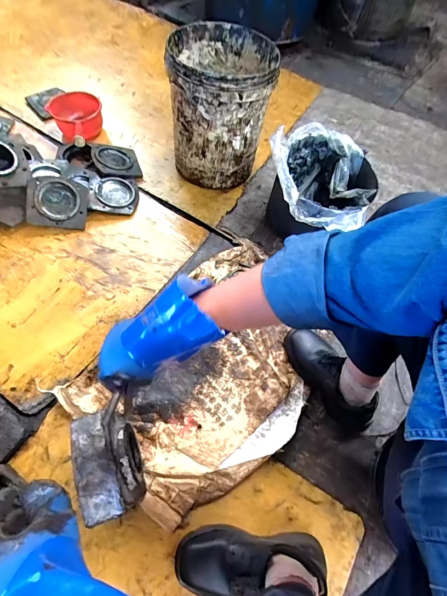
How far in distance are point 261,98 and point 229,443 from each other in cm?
82.8

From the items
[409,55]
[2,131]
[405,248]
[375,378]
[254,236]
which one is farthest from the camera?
[409,55]

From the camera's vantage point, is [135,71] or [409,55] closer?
[135,71]

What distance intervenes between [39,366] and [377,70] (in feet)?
5.731

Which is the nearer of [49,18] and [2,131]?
[2,131]

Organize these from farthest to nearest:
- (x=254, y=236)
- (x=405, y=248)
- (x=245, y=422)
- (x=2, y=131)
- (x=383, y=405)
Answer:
(x=2, y=131) > (x=254, y=236) > (x=383, y=405) > (x=245, y=422) > (x=405, y=248)

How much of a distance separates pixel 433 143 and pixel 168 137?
1055 mm

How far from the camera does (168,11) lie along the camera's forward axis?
5.093 feet

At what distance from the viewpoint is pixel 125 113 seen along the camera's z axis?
1.193 metres

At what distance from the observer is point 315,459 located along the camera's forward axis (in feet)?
2.223

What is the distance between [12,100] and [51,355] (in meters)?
1.127

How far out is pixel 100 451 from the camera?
0.496 m

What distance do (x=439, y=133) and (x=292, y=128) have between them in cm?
65.5

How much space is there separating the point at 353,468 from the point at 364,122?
1209 millimetres

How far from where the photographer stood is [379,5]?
139.2 centimetres

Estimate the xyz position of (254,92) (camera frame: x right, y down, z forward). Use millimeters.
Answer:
(78, -508, 773)

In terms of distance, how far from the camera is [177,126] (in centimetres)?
92.3

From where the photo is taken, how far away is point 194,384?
2.343ft

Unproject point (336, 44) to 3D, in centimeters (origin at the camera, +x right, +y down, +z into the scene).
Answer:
(48.9, -110.1, 135.7)

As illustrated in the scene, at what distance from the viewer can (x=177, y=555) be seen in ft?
1.815

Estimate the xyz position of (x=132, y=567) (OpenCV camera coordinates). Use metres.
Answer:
(-0.165, 0.491, 0.568)

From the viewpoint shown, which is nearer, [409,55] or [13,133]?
[13,133]

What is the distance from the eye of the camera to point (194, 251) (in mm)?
914
